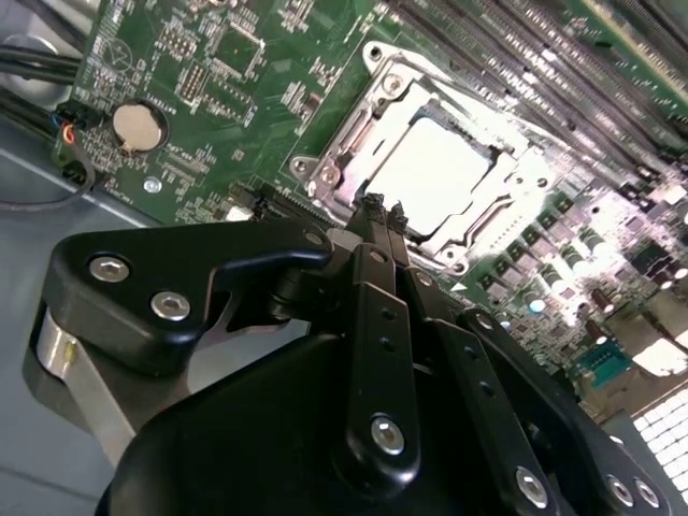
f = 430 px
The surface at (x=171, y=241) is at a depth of 0.087 m.
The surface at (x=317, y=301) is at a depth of 0.113 m.
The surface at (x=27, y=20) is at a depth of 0.177 m.
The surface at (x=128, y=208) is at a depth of 0.202 m.
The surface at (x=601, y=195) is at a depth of 0.195 m.
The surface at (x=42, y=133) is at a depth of 0.199 m.
